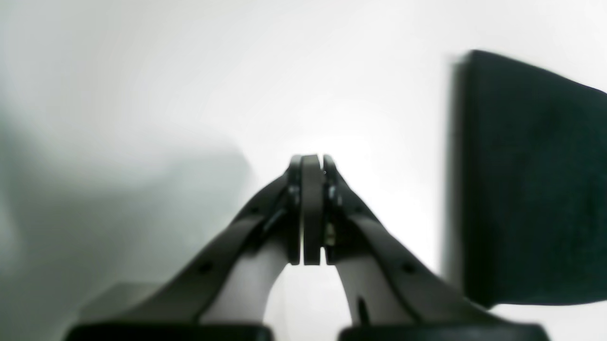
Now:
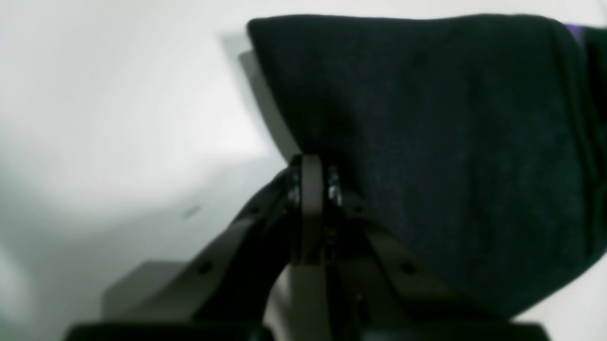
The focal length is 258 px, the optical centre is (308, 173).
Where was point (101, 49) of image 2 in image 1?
[433, 38]
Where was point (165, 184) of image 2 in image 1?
[444, 113]
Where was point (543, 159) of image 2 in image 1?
out of view
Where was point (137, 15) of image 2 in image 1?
[452, 28]
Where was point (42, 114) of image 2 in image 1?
[401, 58]
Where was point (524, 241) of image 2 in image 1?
out of view
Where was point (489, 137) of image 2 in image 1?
out of view
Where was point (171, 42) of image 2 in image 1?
[464, 46]
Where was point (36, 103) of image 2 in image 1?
[399, 52]
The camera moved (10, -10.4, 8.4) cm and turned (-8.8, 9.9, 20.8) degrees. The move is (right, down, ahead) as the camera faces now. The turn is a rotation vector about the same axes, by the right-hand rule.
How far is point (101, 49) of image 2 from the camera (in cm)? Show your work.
Match in image 1: (433, 38)
Lens distortion: small
Without the rotation = (433, 38) rotated by (8.8, -9.9, -20.8) degrees = (328, -39)
Shift in x = 328 - 101 = 227 px
Pixels from centre = 328 - 308 = 20 px
Depth = (focal length × move right - pixels from centre × move ahead) / shift = (258 × 10 - 20 × 8.4) / 227 = (2580 - 168) / 227 = 2412 / 227 = 10.6 cm
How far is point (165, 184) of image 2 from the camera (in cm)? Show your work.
Match in image 1: (444, 113)
Lens distortion: small
Without the rotation = (444, 113) rotated by (8.8, -9.9, -20.8) degrees = (362, 38)
Shift in x = 362 - 165 = 197 px
Pixels from centre = 362 - 308 = 54 px
Depth = (focal length × move right - pixels from centre × move ahead) / shift = (258 × 10 - 54 × 8.4) / 197 = (2580 - 453.6) / 197 = 2126.4 / 197 = 10.8 cm
